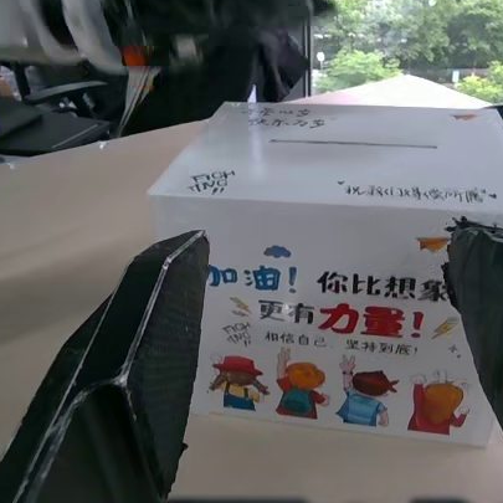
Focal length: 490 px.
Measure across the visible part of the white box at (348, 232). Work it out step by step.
Real size ≈ 17.6 cm
Opposite edges: (327, 427), (362, 107)
Size in the image = sqrt((362 - 327)^2 + (427 - 107)^2) = 322 px
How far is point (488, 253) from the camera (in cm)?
8.6
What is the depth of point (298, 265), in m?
0.211
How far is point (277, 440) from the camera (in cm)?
26.5
